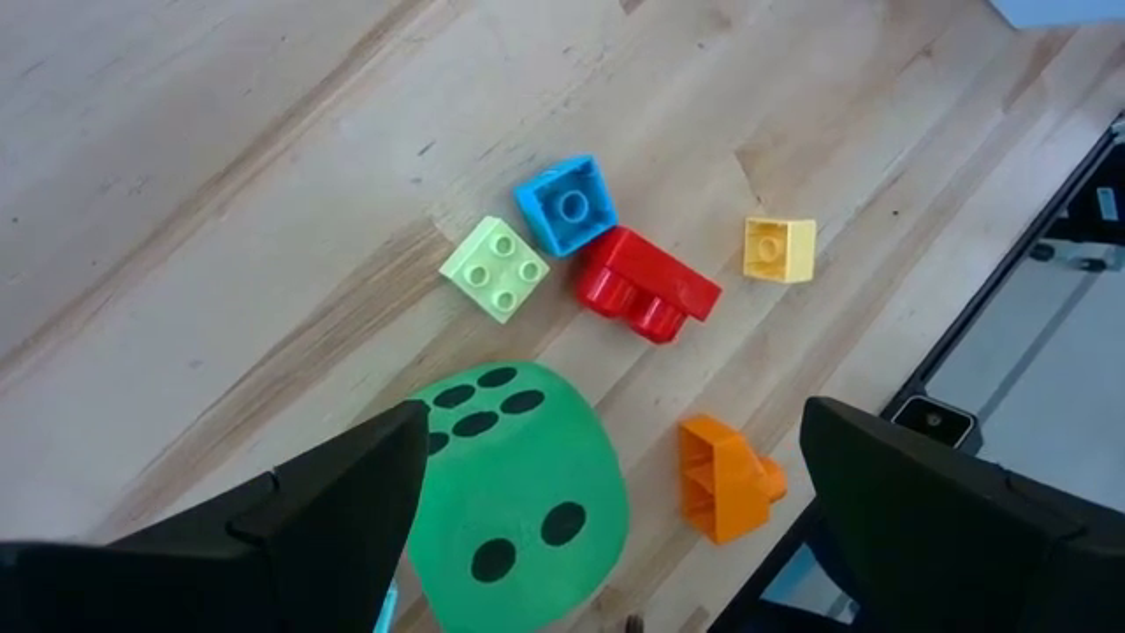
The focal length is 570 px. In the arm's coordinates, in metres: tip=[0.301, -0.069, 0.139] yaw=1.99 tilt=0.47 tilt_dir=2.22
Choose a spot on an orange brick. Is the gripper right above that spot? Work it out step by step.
Orange brick: pixel (725, 477)
Going straight down, the gripper lands at: (433, 288)
Error right in the image: about 0.141 m
Error up in the image: about -0.108 m
Image right, in the arm's axes = (cos(yaw), sin(yaw)) = (cos(1.99), sin(1.99)) = (-0.407, 0.913)
Image up, in the arm's axes = (-sin(yaw), cos(yaw)) = (-0.913, -0.407)
Move = error right * image right + error up * image up = 0.141 * (-0.407, 0.913) + (-0.108) * (-0.913, -0.407) = (0.041, 0.173) m
New position = tip + move = (0.301, -0.069) + (0.041, 0.173) = (0.342, 0.104) m
Distance to move = sqrt(0.041^2 + 0.173^2) = 0.178 m
Lined up (within 0.02 m)? 0.178 >= 0.02, so no
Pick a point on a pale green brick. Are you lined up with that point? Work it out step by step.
Pale green brick: pixel (496, 266)
Going straight down, the gripper lands at: (433, 288)
Error right in the image: about 0.022 m
Error up in the image: about 0.011 m
Image right, in the arm's axes = (cos(yaw), sin(yaw)) = (cos(1.99), sin(1.99)) = (-0.407, 0.913)
Image up, in the arm's axes = (-sin(yaw), cos(yaw)) = (-0.913, -0.407)
Move = error right * image right + error up * image up = 0.022 * (-0.407, 0.913) + 0.011 * (-0.913, -0.407) = (-0.019, 0.016) m
New position = tip + move = (0.301, -0.069) + (-0.019, 0.016) = (0.282, -0.053) m
Distance to move = sqrt((-0.019)^2 + 0.016^2) = 0.025 m
Lined up (within 0.02 m)? 0.025 >= 0.02, so no
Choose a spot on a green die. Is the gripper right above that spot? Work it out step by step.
Green die: pixel (510, 493)
Going straight down, the gripper lands at: (433, 288)
Error right in the image: about 0.004 m
Error up in the image: about -0.057 m
Image right, in the arm's axes = (cos(yaw), sin(yaw)) = (cos(1.99), sin(1.99)) = (-0.407, 0.913)
Image up, in the arm's axes = (-sin(yaw), cos(yaw)) = (-0.913, -0.407)
Move = error right * image right + error up * image up = 0.004 * (-0.407, 0.913) + (-0.057) * (-0.913, -0.407) = (0.050, 0.027) m
New position = tip + move = (0.301, -0.069) + (0.050, 0.027) = (0.351, -0.042) m
Distance to move = sqrt(0.050^2 + 0.027^2) = 0.057 m
Lined up (within 0.02 m)? 0.057 >= 0.02, so no
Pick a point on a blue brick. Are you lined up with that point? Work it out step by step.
Blue brick: pixel (566, 204)
Going straight down, the gripper lands at: (433, 288)
Error right in the image: about 0.057 m
Error up in the image: about 0.034 m
Image right, in the arm's axes = (cos(yaw), sin(yaw)) = (cos(1.99), sin(1.99)) = (-0.407, 0.913)
Image up, in the arm's axes = (-sin(yaw), cos(yaw)) = (-0.913, -0.407)
Move = error right * image right + error up * image up = 0.057 * (-0.407, 0.913) + 0.034 * (-0.913, -0.407) = (-0.054, 0.038) m
New position = tip + move = (0.301, -0.069) + (-0.054, 0.038) = (0.247, -0.031) m
Distance to move = sqrt((-0.054)^2 + 0.038^2) = 0.066 m
Lined up (within 0.02 m)? 0.066 >= 0.02, so no
